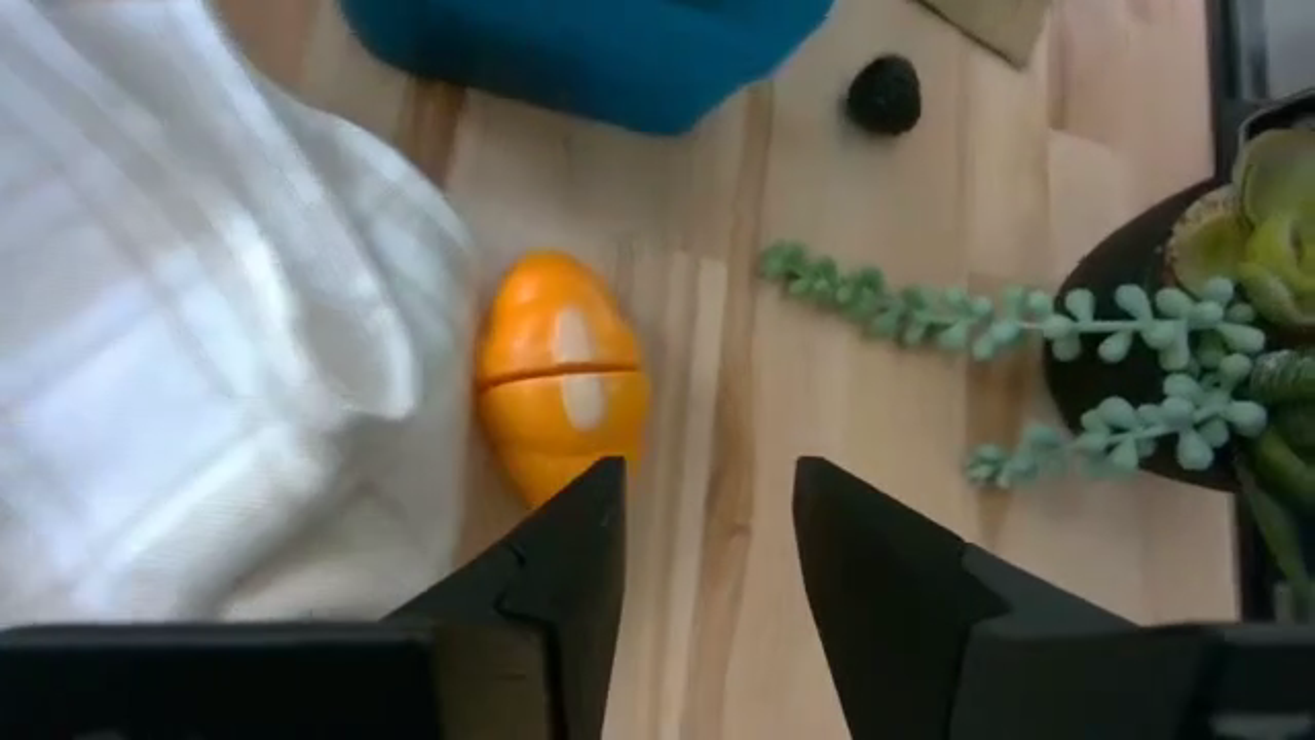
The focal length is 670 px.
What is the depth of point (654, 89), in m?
0.178
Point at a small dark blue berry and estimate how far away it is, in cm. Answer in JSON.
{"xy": [884, 101], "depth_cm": 22.6}
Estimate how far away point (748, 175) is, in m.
0.220
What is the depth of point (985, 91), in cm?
25.8
